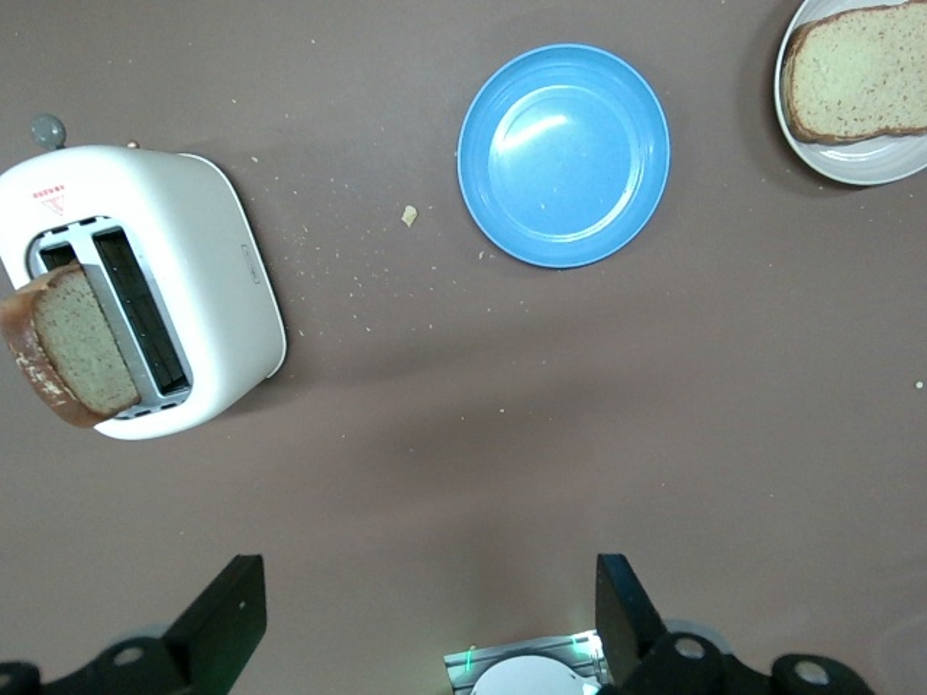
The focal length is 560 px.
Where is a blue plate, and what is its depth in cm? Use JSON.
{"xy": [564, 155], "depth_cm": 53.7}
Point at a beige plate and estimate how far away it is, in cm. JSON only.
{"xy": [846, 162], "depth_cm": 53.9}
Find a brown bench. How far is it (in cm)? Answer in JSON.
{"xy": [478, 435], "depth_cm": 62.0}
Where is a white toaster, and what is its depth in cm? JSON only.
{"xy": [145, 283], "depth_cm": 44.6}
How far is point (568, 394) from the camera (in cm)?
60.9
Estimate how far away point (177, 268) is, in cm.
41.3
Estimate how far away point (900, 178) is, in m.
0.553
